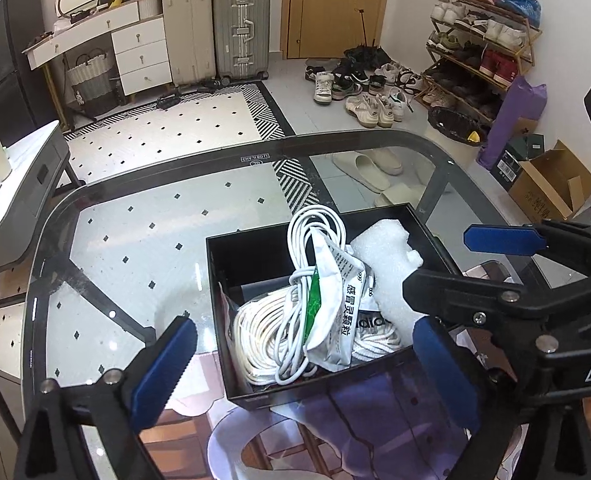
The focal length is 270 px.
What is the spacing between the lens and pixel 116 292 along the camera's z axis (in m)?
0.66

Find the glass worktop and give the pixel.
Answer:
[138, 230]

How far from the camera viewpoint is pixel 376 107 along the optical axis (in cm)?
114.6

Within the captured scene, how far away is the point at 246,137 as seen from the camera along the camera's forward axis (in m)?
1.11

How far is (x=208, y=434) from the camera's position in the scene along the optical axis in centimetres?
15.9

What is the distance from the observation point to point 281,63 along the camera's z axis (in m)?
1.79

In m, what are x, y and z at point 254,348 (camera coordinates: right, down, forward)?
(-0.027, 0.069, 0.163)

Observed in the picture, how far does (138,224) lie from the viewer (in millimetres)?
798

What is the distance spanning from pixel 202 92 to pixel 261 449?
1755mm

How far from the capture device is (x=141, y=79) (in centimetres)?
127.6

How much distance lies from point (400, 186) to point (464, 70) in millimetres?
1117

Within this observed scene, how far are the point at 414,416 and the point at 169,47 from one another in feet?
6.03

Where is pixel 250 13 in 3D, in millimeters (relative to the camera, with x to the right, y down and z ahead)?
(-272, -1304, 1143)

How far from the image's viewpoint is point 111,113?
134.6 centimetres

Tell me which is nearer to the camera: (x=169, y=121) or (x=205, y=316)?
(x=205, y=316)

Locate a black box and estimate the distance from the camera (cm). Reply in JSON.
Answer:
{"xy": [235, 264], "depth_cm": 21.2}

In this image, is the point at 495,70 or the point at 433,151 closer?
the point at 433,151

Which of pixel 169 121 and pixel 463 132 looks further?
pixel 169 121

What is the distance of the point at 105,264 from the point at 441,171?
3.024 feet
